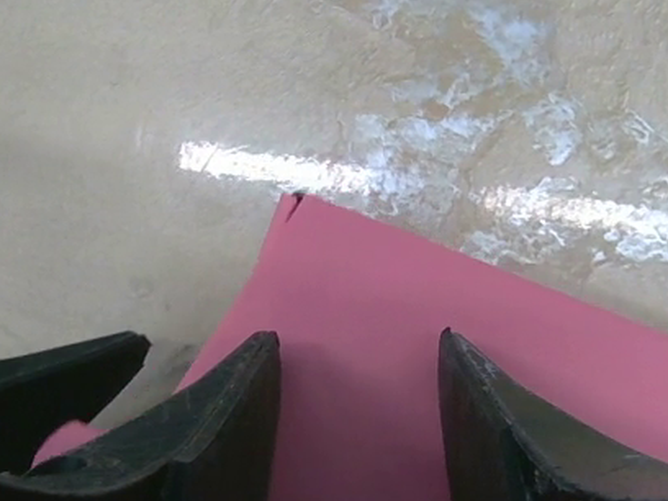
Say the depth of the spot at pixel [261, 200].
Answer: 213 millimetres
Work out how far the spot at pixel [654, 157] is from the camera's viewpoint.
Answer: 182 millimetres
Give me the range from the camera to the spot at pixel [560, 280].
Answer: 187 millimetres
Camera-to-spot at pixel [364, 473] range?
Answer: 150 millimetres
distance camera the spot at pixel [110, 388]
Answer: 200 millimetres
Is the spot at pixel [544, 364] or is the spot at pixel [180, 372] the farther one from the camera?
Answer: the spot at pixel [180, 372]
